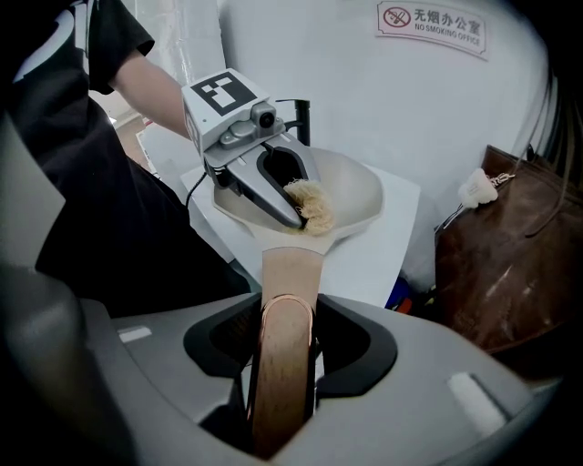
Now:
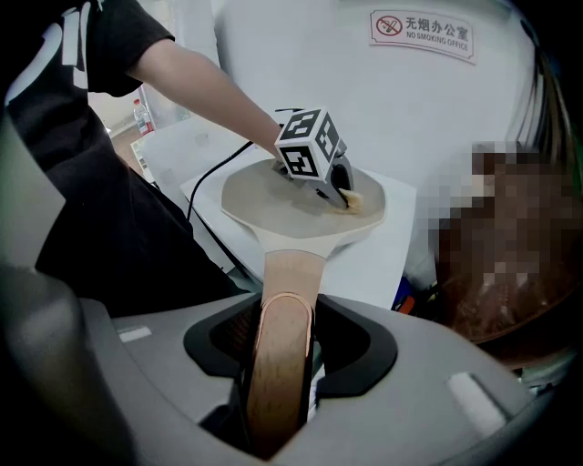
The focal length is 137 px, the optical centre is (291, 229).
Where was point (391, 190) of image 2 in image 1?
[390, 185]
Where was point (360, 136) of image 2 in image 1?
[363, 130]
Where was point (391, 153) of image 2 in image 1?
[394, 148]
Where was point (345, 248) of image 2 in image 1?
[342, 243]
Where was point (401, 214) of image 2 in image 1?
[401, 211]
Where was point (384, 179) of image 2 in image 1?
[385, 175]
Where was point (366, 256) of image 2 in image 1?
[362, 252]
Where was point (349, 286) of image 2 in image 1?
[341, 282]
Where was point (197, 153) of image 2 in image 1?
hidden
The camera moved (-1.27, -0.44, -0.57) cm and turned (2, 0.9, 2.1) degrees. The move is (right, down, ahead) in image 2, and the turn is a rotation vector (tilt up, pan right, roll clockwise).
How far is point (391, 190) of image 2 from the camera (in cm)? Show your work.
In image 1: (390, 185)
Lens distortion: too large to triangulate
Depth by eye ≈ 29.3 cm
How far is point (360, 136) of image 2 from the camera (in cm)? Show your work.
In image 1: (363, 130)
Lens distortion: too large to triangulate
Depth by eye ≈ 33.9 cm
